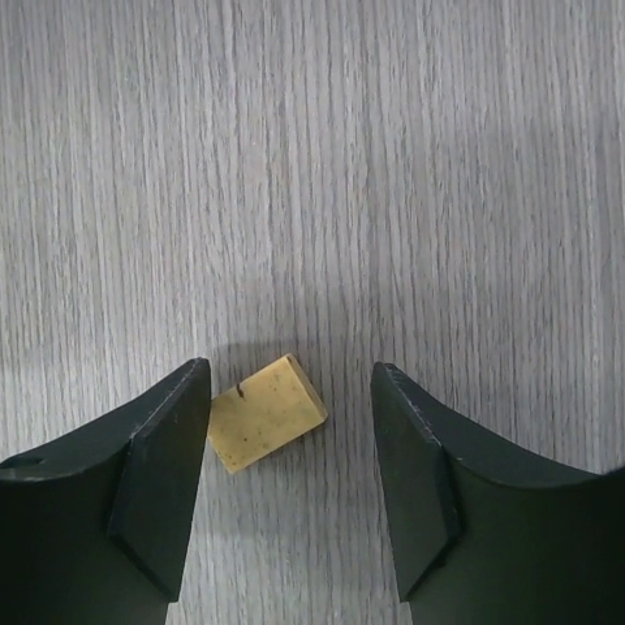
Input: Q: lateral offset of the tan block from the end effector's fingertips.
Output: My estimate is 0.4cm left.
